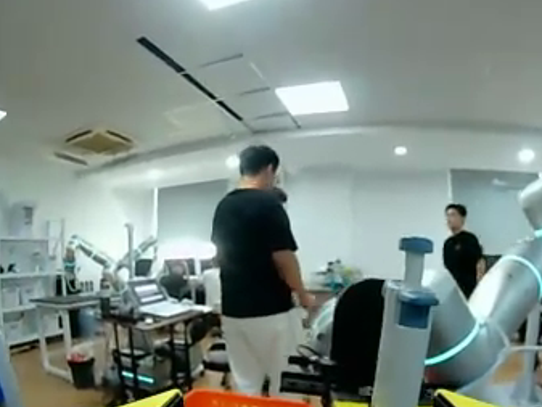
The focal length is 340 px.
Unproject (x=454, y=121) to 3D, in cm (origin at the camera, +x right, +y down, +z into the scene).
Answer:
(203.7, -102.5, 344.0)

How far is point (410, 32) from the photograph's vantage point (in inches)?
80.97

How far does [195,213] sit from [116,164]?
1.843 metres

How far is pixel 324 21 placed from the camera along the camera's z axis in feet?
6.742

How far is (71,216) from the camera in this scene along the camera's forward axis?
4.733 meters

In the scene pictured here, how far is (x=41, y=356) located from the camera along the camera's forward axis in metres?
3.006

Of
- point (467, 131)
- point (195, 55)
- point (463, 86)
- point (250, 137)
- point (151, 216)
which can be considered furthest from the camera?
point (151, 216)

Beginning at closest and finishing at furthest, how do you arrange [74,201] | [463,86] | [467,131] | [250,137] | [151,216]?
[463,86] → [467,131] → [250,137] → [74,201] → [151,216]

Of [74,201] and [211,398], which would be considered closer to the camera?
[211,398]

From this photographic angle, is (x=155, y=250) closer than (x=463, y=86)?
No

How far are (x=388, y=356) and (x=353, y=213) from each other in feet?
17.102

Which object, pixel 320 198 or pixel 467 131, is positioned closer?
pixel 467 131

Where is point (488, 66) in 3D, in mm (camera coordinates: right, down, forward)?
(1702, -1223, 2239)

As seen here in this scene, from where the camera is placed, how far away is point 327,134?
153.50 inches

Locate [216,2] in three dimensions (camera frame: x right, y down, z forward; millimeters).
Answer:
(-342, -1203, 1753)

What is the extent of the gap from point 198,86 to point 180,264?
3.652m

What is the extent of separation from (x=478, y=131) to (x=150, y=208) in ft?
18.921

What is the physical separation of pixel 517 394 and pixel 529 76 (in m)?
2.577

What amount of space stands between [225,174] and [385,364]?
554.1 centimetres

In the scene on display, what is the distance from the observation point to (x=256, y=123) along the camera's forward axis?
387.1 cm

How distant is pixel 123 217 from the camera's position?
585.8cm

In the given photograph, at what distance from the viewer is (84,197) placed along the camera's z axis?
504.3cm

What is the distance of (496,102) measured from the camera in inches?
110.44
